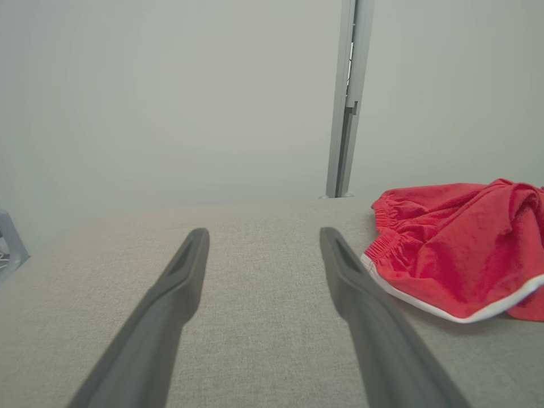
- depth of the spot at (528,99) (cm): 74.1
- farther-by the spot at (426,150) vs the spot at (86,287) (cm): 50.2
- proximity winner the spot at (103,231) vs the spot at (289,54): spot at (103,231)
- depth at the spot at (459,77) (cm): 71.1
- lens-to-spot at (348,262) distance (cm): 8.7
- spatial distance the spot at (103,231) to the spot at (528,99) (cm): 105.3
